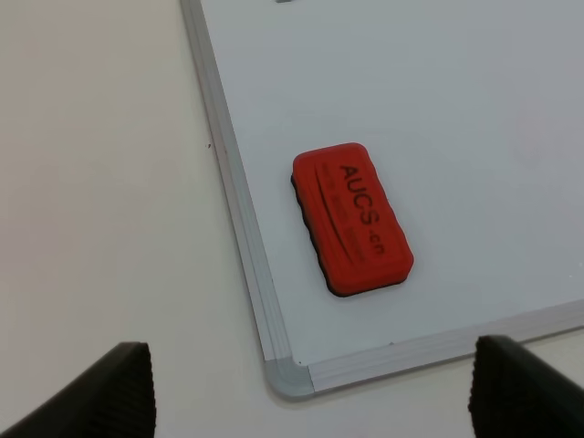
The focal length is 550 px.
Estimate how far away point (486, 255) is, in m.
0.38
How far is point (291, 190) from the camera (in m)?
0.40
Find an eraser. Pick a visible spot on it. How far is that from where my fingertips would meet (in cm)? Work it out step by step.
Where the fingertips would meet: at (312, 357), depth ≈ 12.4 cm
Eraser: at (358, 236), depth ≈ 36.0 cm
Ahead = object depth - fingertip depth = 36.0 - 12.4 = 23.6 cm
Right of the fingertips ≈ 3.6 cm
Down from the fingertips ≈ -2.1 cm
Total distance = sqrt(ahead^2 + right^2 + down^2) = sqrt(23.6^2 + 3.6^2 + (-2.1)^2) = 24.0 cm
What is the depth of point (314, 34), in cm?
48.2
